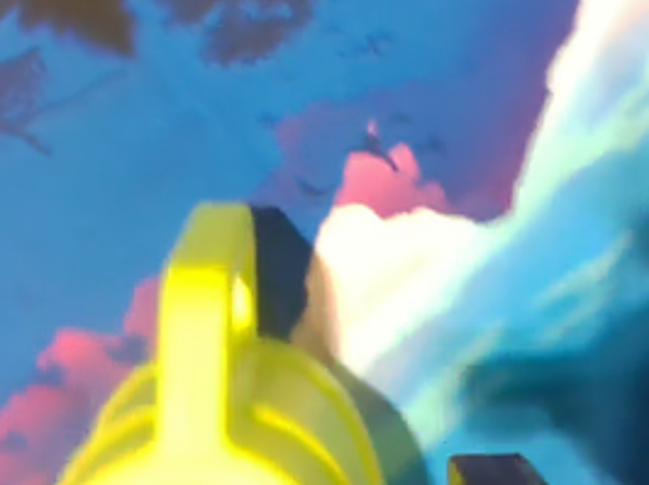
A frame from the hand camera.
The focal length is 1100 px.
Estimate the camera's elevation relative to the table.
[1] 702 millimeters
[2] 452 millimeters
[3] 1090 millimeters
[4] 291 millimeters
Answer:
2
